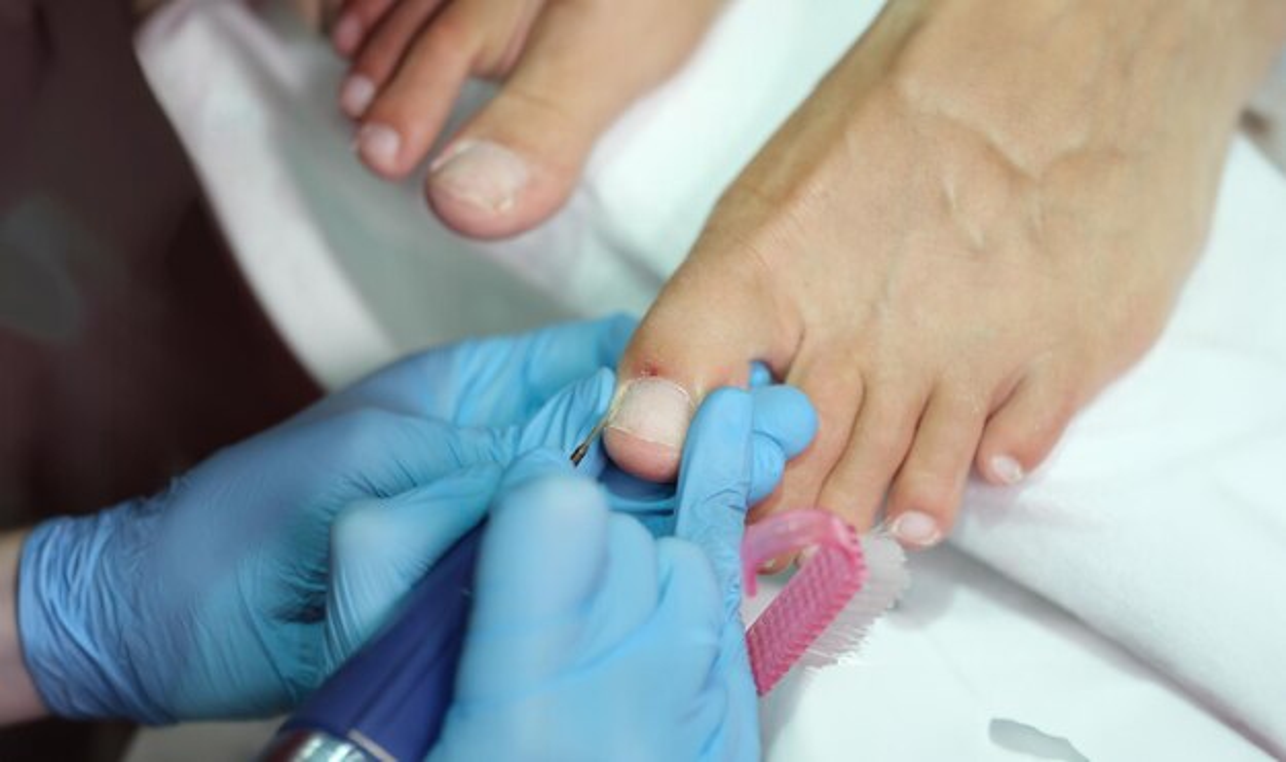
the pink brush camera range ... 463 millimetres
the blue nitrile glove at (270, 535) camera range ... 523 millimetres
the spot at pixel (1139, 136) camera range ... 593 millimetres
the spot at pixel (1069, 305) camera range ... 574 millimetres
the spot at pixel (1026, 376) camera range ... 570 millimetres
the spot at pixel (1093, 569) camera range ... 529 millimetres
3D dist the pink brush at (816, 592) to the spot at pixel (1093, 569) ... 100 millimetres
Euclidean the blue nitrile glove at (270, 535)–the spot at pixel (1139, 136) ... 269 millimetres
